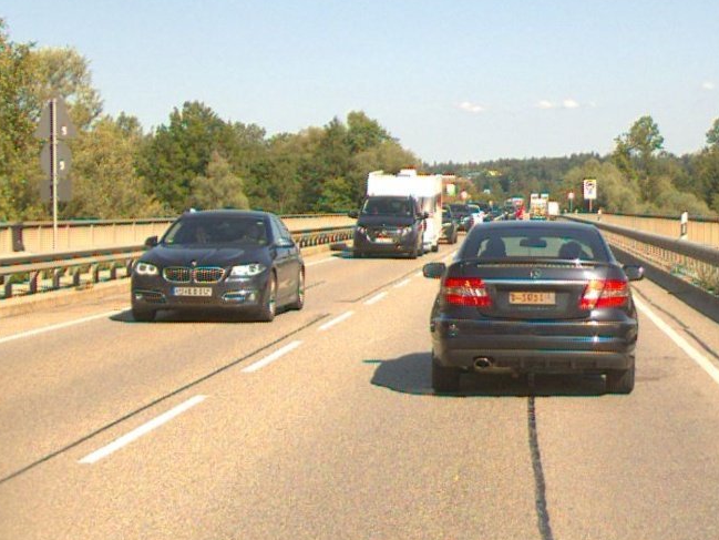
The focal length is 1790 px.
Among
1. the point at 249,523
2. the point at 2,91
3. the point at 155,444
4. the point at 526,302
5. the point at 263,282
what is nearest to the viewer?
the point at 249,523

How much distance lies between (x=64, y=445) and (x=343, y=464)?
84.6 inches

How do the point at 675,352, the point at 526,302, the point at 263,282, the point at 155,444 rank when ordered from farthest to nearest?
the point at 263,282
the point at 675,352
the point at 526,302
the point at 155,444

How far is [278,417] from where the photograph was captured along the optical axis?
13.9 meters

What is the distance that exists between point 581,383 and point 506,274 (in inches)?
38.7

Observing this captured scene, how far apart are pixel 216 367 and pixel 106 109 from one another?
2910 cm

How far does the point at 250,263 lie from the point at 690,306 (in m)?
8.30

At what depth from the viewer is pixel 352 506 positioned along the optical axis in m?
9.73

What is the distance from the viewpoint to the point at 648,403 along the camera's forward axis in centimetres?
1473

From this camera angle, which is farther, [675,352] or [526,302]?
[675,352]

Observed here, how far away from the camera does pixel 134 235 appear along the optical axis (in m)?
40.5

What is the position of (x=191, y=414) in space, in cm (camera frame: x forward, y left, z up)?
(1421, 129, -106)

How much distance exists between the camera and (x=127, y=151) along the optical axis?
46380 millimetres

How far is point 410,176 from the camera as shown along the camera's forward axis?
2511 inches

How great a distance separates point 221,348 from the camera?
21.1 metres

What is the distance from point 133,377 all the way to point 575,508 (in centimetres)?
876

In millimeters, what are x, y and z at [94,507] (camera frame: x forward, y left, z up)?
(9794, 1394, -1198)

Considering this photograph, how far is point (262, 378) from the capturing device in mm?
17137

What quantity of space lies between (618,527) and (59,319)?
61.6ft

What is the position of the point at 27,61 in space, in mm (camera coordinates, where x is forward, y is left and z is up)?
(41049, 7390, 4472)

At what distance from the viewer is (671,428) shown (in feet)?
42.4

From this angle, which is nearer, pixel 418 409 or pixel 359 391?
pixel 418 409

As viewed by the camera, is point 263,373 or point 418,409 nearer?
point 418,409
